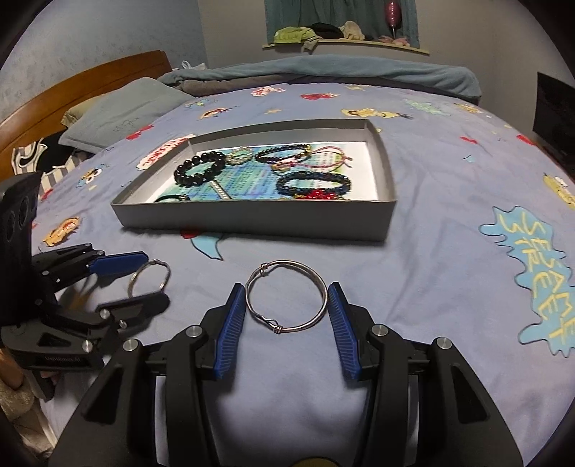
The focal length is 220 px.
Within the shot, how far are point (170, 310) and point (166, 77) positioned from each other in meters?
1.564

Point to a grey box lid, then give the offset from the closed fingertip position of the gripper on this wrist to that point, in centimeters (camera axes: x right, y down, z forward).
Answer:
(259,216), offset (-1.9, -5.0, 2.5)

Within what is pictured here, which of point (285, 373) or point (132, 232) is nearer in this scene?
point (285, 373)

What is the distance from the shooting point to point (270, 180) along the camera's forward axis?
0.760ft

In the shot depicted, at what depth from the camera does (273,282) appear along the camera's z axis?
0.135 m

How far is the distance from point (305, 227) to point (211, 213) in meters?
0.072

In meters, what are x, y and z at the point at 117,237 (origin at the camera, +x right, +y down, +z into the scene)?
(-0.199, 0.003, 0.210)

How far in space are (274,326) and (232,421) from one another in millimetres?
57

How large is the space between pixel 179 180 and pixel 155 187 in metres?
0.044

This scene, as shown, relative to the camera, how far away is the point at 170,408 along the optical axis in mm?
40

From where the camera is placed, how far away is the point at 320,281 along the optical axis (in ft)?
0.415

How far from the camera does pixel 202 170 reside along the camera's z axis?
11.32 inches

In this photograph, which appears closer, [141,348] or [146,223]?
[141,348]

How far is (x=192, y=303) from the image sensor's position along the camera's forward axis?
0.129 m

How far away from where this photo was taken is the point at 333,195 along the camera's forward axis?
0.597 ft

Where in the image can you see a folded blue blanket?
[323,72]

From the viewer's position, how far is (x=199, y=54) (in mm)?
1587

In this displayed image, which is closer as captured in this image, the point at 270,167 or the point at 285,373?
the point at 285,373

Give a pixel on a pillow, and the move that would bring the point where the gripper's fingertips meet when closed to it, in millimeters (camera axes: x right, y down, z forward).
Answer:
[122,111], offset (-739, -599, 556)

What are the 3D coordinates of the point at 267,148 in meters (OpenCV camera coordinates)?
(-0.025, -0.124, 0.297)
